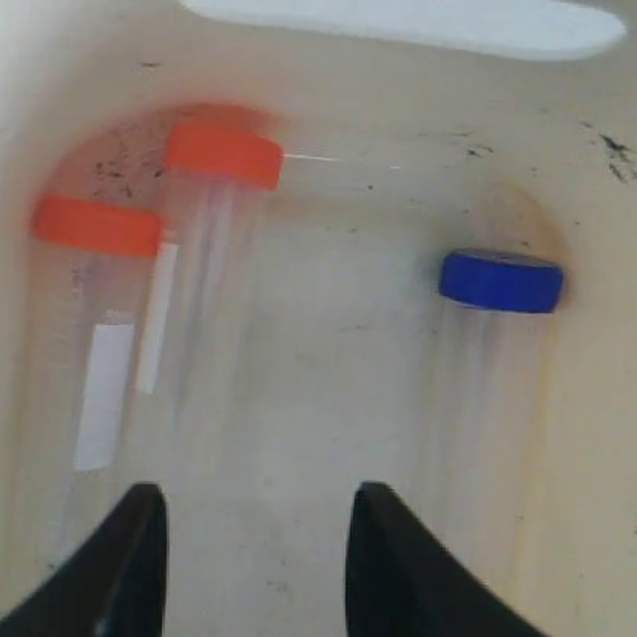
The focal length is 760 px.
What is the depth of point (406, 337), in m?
0.244
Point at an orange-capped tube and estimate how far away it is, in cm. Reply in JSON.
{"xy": [96, 222], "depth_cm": 21.4}
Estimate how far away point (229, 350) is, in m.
0.241
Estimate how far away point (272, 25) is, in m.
0.144
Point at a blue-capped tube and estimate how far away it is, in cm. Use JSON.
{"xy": [503, 279], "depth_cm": 21.7}
